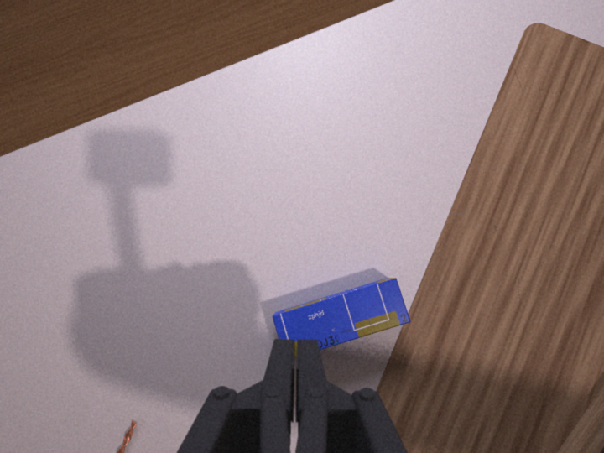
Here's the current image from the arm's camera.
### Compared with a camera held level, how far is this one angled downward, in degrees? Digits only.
84

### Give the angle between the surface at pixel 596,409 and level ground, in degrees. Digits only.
90

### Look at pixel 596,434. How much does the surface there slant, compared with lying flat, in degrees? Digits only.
1

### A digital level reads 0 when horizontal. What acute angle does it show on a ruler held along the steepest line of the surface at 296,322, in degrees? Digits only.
0

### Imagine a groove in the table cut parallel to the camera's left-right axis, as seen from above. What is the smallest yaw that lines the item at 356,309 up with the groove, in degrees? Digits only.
17

